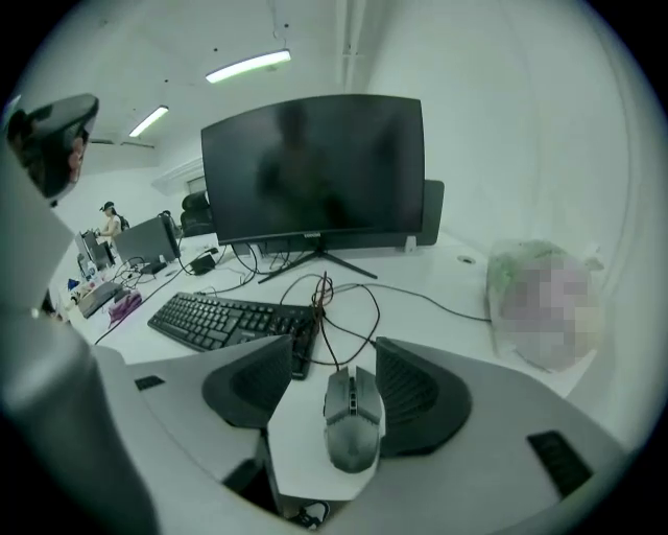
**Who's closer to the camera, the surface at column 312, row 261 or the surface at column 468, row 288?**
The surface at column 468, row 288

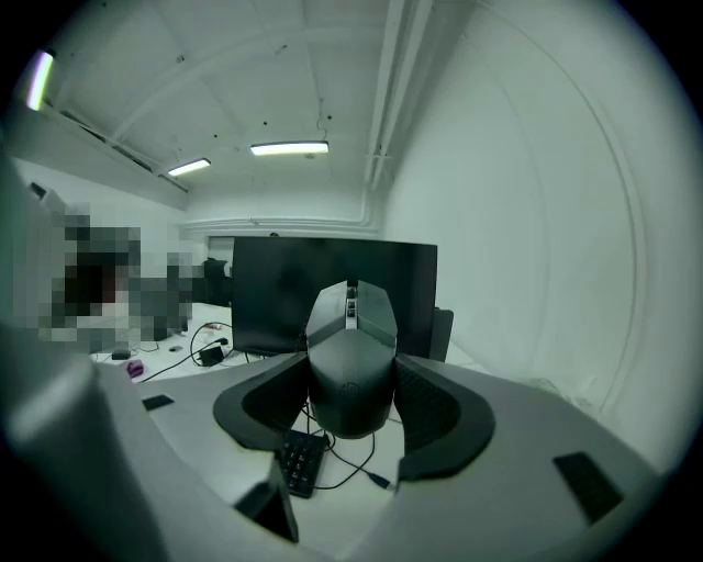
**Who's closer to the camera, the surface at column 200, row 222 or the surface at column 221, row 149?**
The surface at column 221, row 149

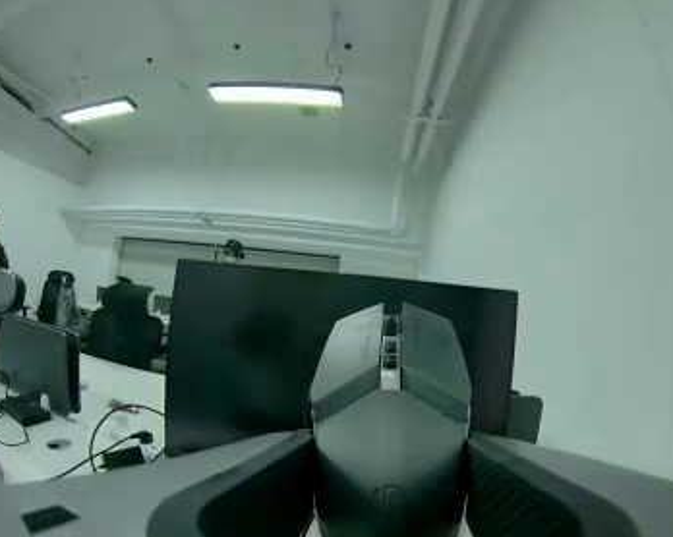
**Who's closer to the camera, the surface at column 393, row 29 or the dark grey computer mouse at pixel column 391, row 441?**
The dark grey computer mouse at pixel column 391, row 441

